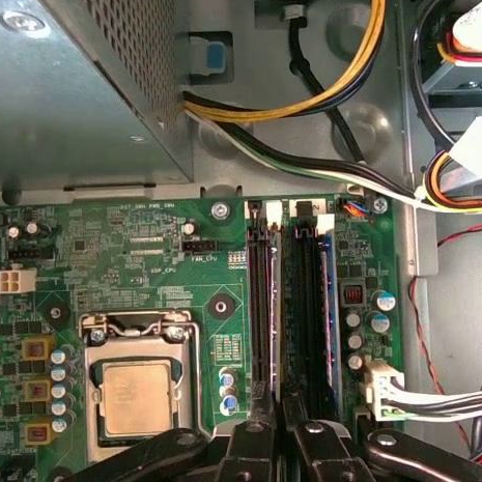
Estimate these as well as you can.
Operator: Imagine arms parked at each side of the frame. Which arm, right or left, would need to stretch less to reach the green motherboard seen at (78, 318)?
Robot: left
Operator: Is the left half of the image free of the square metal processor?
Robot: no
Operator: If you kept only the pixel columns with index below width / 2, would the square metal processor still be visible?
Robot: yes
